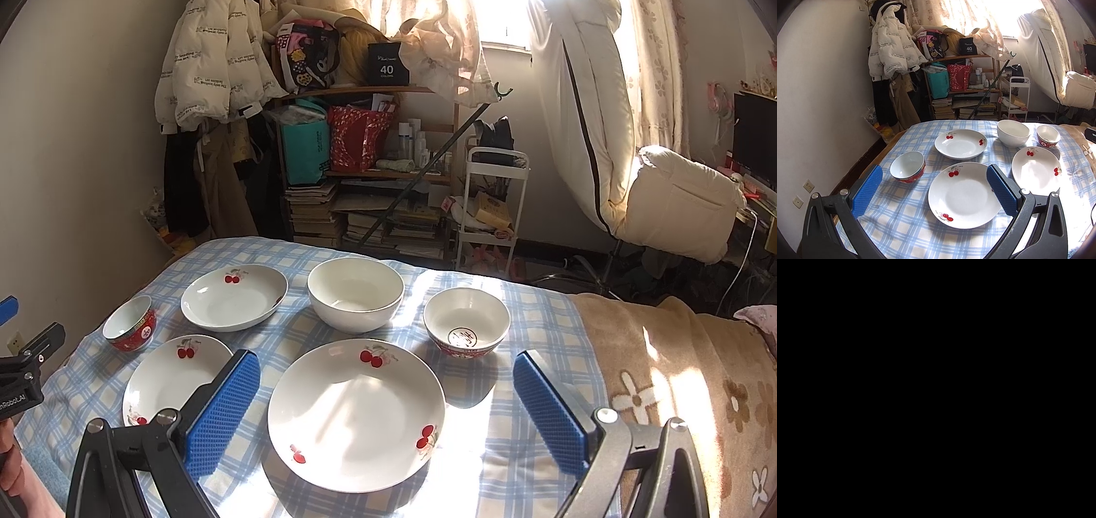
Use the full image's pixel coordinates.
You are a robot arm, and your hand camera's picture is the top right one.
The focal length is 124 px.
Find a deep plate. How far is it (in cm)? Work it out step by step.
Location: (960, 143)
Edge pixels: (934, 144), (987, 144)
Apparent size = 987 - 934 = 53 px
Real size ~ 18.6 cm
Depth = focal length * real size / apparent size = 124 * 18.6 / 53 = 43.5 cm
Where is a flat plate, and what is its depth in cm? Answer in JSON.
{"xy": [964, 195], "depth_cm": 27.9}
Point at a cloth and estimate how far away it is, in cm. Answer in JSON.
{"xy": [904, 219], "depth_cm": 23.5}
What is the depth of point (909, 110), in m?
1.163
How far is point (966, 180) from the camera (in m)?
0.316
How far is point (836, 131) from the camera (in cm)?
81.5
